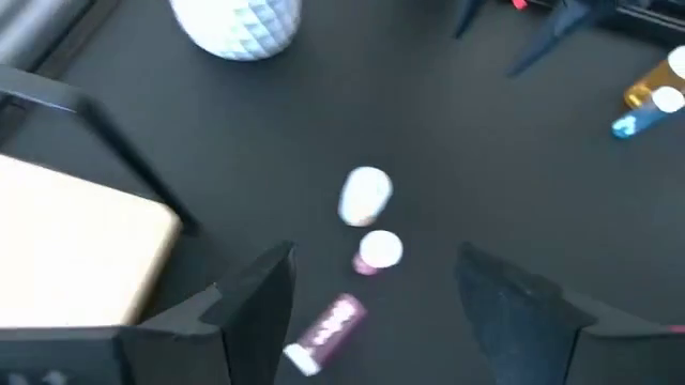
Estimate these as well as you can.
If this image were a map with north pointing up, which of the white bottle at (243, 30) or the white cap at (381, 244) would lie further north? the white bottle
A person stands opposite the camera, facing it. Is 'reach right from the white bottle at (243, 30)' the right advice for getting the white cap at (381, 244)? no
